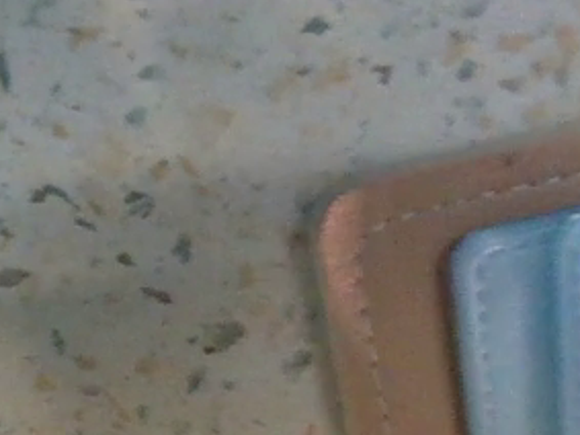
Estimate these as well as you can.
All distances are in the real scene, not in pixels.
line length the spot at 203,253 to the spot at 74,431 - 2.3 centimetres
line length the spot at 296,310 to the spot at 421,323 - 1.2 centimetres
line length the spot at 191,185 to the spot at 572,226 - 3.6 centimetres
